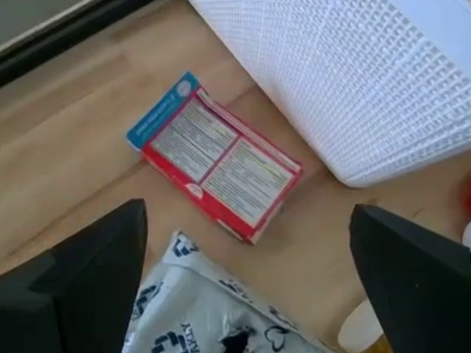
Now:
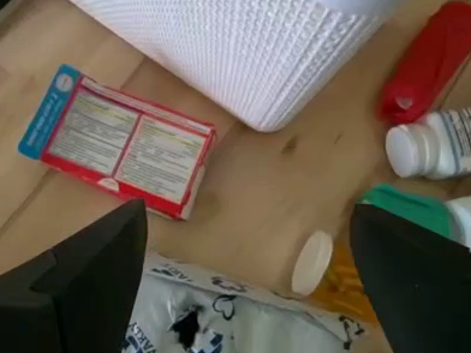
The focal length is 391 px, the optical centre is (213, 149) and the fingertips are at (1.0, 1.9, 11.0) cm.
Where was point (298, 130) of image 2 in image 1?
[380, 193]
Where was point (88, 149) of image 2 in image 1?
[184, 152]
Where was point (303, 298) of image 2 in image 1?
out of view
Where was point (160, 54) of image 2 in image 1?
[273, 87]
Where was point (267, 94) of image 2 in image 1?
[375, 153]
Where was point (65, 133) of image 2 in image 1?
[168, 132]
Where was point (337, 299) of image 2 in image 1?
out of view
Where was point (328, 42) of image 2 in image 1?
out of view
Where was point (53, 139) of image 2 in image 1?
[157, 135]
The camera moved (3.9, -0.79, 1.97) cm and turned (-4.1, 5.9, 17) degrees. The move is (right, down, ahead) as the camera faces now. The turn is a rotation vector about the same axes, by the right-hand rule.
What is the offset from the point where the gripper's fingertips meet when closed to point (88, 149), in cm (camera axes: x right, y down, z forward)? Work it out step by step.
In image 1: (184, 152)
Lens distortion: small
Without the rotation = (184, 152) rotated by (4.1, -5.9, -17) degrees = (142, 139)
Disparity in x = 142 - 88 = 54 px
Pixels from centre = 142 - 213 = -71 px
Depth = (focal length × move right - pixels from centre × move ahead) / disparity = (391 × 3.9 - (-71) × 1.97) / 54 = (1524.9 - (-139.87)) / 54 = 1664.77 / 54 = 30.8 cm
Right of the camera = (x - centre x) × depth / focal length = (88 - 213) × 30.8 / 391 = -9.8 cm
Down from the camera = (y - centre y) × depth / focal length = (149 - 149) × 30.8 / 391 = 0.0 cm
From the fingertips = (right, down, depth) - fingertips = (-9.8, 0.0, 30.8) - (1.0, 1.9, 11.0) = (-10.8, -1.9, 19.8) cm
Would closing now pinch that exact spot? no
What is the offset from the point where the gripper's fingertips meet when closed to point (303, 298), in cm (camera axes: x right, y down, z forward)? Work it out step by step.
In image 1: out of view, so can't triangulate
Depth by eye ≈ 28.7 cm
Right of the camera = (x - centre x) × depth / focal length = (303 - 213) × 28.7 / 391 = 6.6 cm
Down from the camera = (y - centre y) × depth / focal length = (298 - 149) × 28.7 / 391 = 10.9 cm
From the fingertips = (right, down, depth) - fingertips = (6.6, 10.9, 28.7) - (1.0, 1.9, 11.0) = (5.6, 9.0, 17.7) cm
Would closing now pinch that exact spot? no
